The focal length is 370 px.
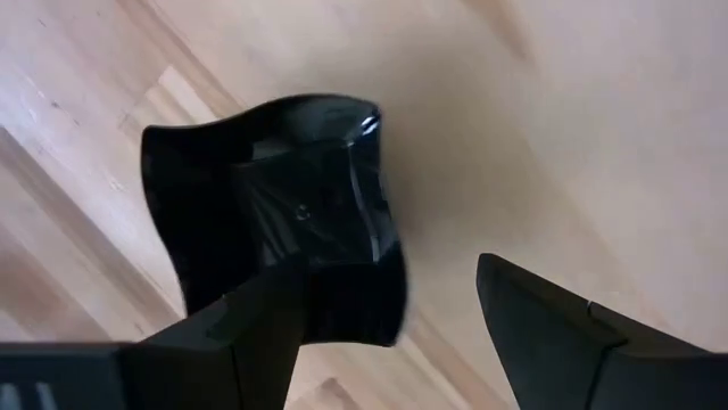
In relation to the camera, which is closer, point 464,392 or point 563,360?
point 563,360

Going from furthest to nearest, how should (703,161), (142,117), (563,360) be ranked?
(142,117)
(703,161)
(563,360)

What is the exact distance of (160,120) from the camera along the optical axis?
162mm

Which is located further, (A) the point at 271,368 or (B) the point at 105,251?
(B) the point at 105,251

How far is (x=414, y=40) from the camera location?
0.453 ft

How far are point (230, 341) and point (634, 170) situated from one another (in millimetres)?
150

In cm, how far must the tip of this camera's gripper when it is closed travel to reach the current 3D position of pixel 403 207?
4.9

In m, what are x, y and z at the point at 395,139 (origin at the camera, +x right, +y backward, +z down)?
(0.011, -0.148, -0.027)

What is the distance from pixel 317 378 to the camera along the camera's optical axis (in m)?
0.182

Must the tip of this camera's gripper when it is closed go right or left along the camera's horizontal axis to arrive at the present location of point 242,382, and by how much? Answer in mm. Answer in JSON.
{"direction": "left", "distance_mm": 30}

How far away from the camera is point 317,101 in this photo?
0.374 ft

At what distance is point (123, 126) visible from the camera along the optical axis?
16.6 cm

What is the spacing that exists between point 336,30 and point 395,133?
0.046m

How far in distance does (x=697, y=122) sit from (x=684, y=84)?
0.048 ft

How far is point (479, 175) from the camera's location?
5.77 inches

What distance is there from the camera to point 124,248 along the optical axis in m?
0.182

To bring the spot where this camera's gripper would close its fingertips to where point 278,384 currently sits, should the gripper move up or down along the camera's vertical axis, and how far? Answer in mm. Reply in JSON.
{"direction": "down", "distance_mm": 19}

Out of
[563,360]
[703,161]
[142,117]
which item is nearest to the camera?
[563,360]

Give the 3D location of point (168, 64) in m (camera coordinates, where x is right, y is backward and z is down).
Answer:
(-0.084, -0.155, -0.061)

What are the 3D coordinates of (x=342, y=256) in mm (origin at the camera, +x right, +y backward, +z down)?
(-10, -153, 20)

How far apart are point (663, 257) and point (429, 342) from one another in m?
0.100

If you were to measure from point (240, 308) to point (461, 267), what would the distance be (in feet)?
0.357

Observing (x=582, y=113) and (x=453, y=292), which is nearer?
(x=582, y=113)

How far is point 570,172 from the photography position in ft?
0.461

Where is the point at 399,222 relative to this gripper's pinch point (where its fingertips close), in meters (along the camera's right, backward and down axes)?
(0.004, -0.047, -0.013)

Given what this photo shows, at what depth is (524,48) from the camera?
133 mm

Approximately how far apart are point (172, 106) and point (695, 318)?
9.25 inches
